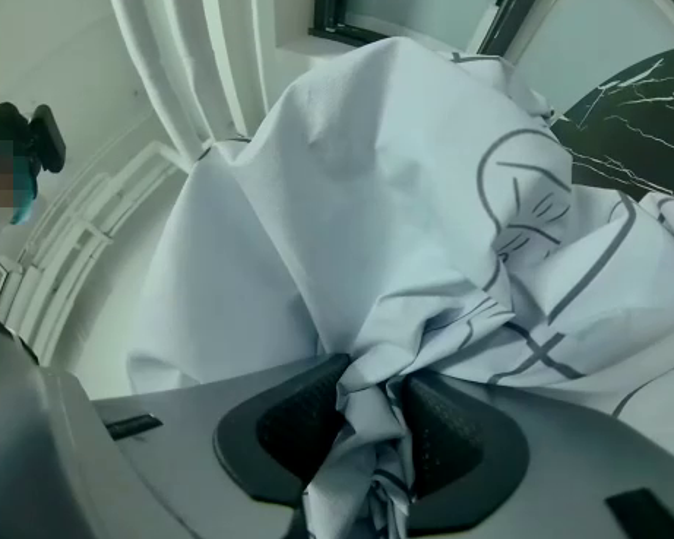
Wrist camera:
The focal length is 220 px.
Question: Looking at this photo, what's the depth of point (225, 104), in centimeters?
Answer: 91.1 centimeters

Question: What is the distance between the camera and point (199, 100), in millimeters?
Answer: 802 millimeters

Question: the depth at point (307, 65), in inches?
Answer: 29.7 inches

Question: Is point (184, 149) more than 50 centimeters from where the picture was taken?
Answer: yes

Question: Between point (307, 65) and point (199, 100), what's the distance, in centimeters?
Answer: 52.9 centimeters

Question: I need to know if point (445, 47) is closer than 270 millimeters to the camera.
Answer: no

